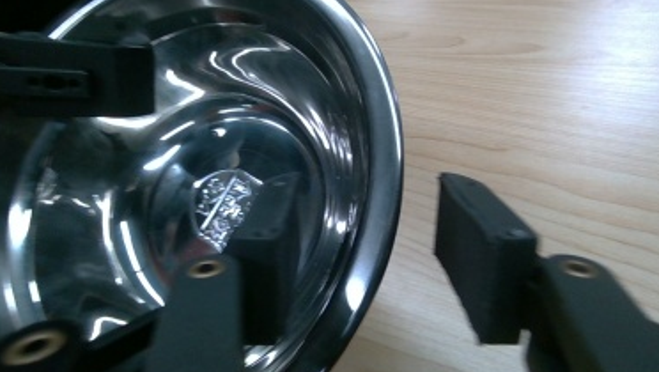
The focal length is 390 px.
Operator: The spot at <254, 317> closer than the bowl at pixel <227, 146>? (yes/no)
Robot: Yes.
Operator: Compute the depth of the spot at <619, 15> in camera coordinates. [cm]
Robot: 24.5 cm.
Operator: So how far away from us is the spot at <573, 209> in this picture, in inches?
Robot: 6.7 in.
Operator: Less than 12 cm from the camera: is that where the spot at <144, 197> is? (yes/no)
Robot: No.
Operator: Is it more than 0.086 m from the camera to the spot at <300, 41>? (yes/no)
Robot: Yes.
